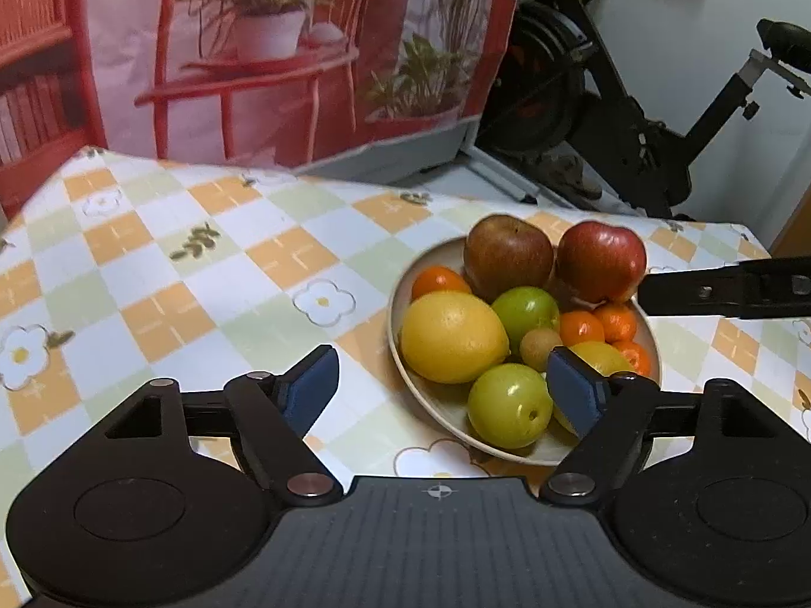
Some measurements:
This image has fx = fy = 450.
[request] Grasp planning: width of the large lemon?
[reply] 2.4 inches
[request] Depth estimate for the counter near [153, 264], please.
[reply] 11.4 inches
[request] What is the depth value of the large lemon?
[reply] 9.2 inches
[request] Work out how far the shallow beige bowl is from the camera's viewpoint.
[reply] 10.2 inches
